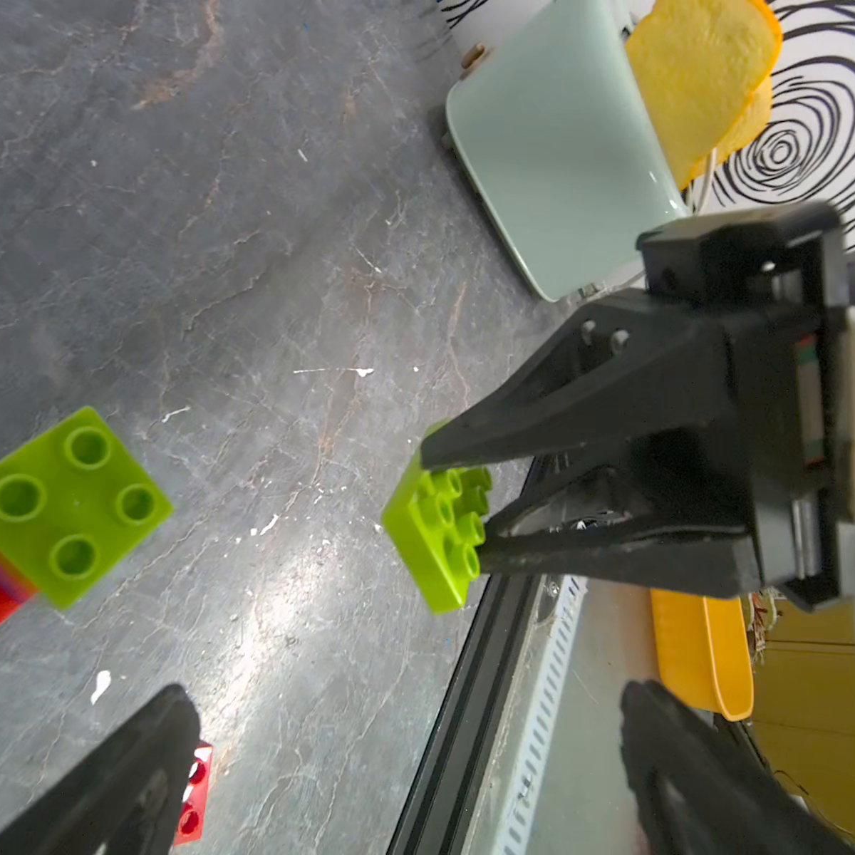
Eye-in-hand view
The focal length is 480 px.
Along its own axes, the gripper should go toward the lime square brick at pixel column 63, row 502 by 7.8cm to the left and 2.6cm up.
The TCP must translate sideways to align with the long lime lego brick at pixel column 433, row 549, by 0.6cm to the right.
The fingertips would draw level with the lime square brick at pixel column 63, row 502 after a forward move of 2.7cm.
